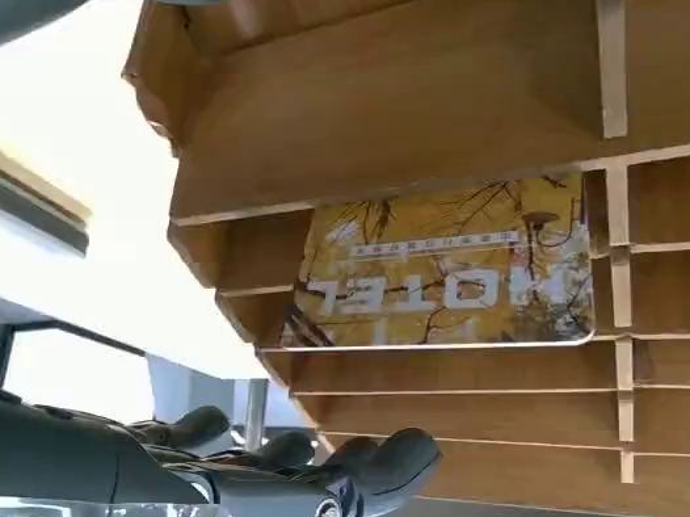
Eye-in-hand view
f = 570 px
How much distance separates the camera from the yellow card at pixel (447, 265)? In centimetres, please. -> Its depth is about 10.0 cm.
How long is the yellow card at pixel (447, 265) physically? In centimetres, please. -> It measures roughly 5.1 cm.
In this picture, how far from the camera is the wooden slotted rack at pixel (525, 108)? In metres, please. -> Estimated at 0.105 m.
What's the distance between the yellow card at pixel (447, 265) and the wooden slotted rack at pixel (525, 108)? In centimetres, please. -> About 3.4 cm apart.
